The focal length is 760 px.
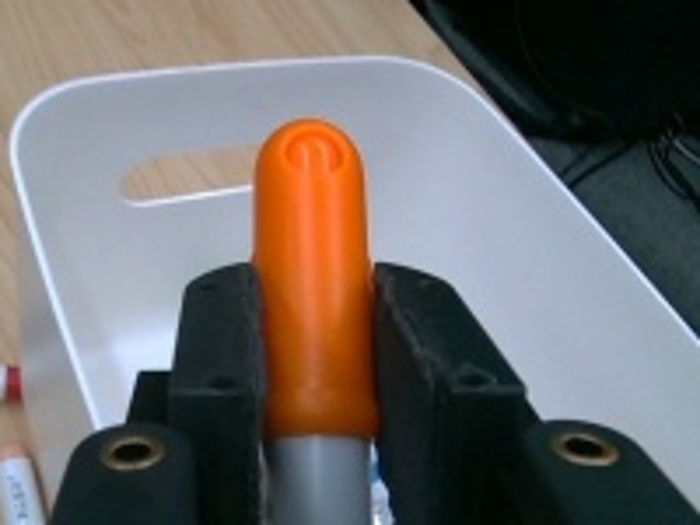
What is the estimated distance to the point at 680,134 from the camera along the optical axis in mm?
1942

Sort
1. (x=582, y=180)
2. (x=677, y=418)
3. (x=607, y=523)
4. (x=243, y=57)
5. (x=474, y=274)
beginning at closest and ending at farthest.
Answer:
(x=607, y=523) → (x=677, y=418) → (x=474, y=274) → (x=243, y=57) → (x=582, y=180)

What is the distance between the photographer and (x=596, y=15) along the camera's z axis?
155.2cm

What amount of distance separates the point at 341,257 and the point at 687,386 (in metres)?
0.180

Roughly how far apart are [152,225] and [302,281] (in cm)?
20.3

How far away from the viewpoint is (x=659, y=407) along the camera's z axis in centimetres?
26.4

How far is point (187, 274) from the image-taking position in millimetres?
333

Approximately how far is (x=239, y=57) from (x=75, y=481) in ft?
1.594

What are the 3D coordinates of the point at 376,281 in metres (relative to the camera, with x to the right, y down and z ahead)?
(0.003, 0.003, 0.106)

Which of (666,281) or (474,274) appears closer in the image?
(474,274)

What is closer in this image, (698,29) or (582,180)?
(698,29)

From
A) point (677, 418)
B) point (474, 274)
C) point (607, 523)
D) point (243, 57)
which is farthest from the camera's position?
point (243, 57)

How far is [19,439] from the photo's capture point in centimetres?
30.1

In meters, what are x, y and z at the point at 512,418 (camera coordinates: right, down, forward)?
(0.015, 0.015, 0.076)

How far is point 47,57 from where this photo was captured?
0.455m

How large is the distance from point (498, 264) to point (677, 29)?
140.5 cm

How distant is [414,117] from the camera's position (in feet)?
1.022

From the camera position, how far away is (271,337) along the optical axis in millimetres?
106

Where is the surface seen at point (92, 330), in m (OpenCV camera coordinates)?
(-0.112, 0.030, 0.321)

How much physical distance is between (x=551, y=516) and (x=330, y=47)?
0.531m

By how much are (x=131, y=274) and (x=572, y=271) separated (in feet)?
0.566

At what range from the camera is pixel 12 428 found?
303 millimetres

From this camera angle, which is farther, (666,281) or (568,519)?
(666,281)
